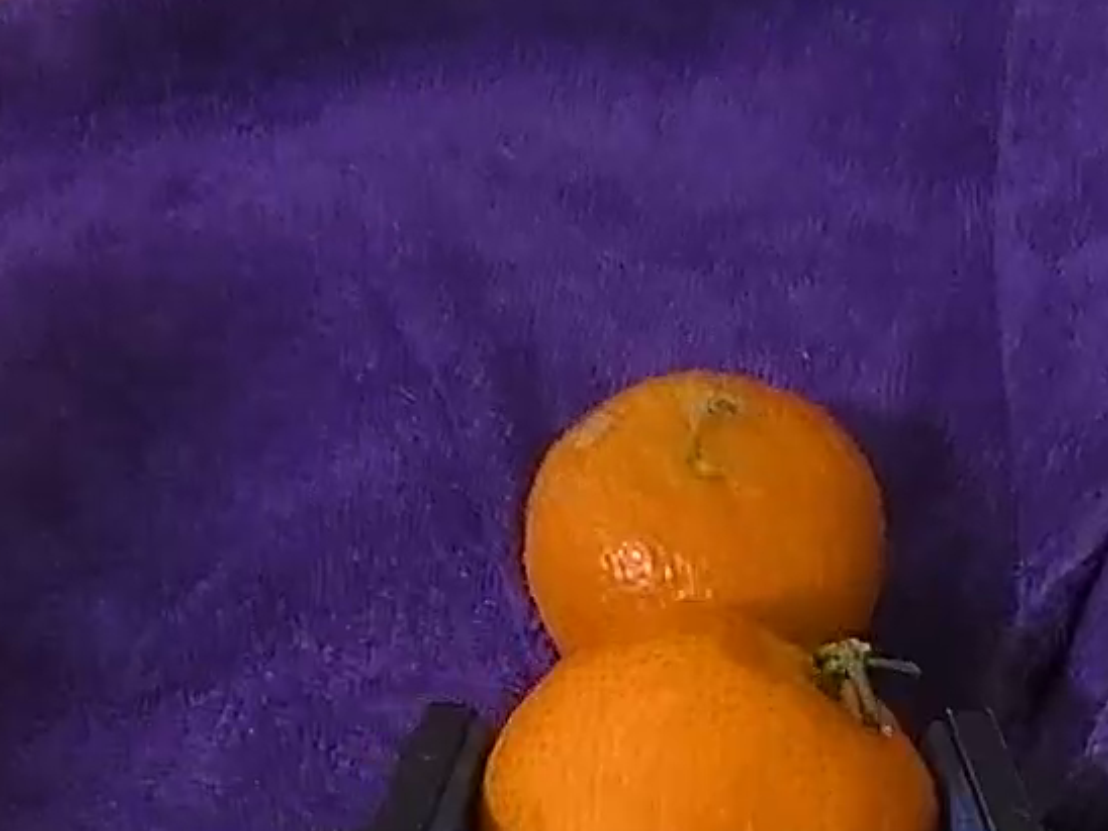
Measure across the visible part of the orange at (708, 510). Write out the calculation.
Physical span ≈ 4.0 cm
Endpoints: (527, 516), (880, 505)
Apparent span = √((880 − 527)² + (516 − 505)²) = 353 px
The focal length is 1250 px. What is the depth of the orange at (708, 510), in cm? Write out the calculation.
Distance from the camera = focal length × physical span / apparent span = 1250 × 4.0 / 353 = 14.2 cm
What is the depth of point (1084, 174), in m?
0.17
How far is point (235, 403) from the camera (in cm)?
18.8
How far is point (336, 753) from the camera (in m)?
0.15
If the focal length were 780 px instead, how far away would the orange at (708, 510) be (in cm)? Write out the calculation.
Distance from the camera = focal length × physical span / apparent span = 780 × 4.0 / 353 = 8.8 cm
